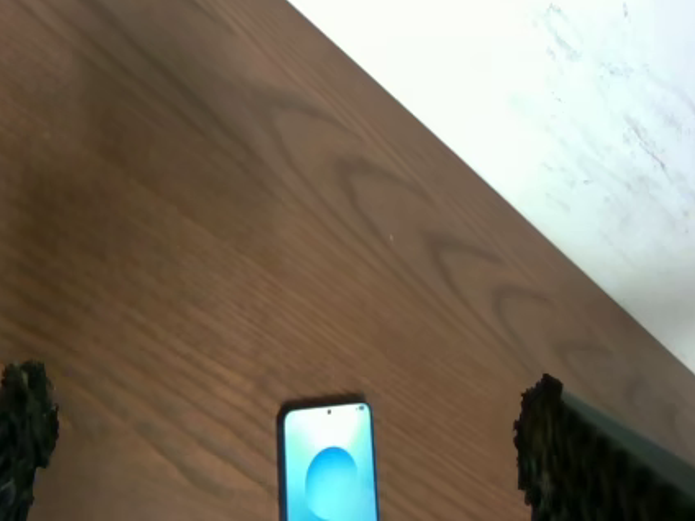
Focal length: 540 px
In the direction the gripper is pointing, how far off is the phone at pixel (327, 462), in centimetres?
~17.7 centimeters.
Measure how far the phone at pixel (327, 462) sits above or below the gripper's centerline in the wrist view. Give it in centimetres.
Down: 22.4 centimeters.
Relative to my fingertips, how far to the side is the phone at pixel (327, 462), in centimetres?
Right: 2.8 centimeters.
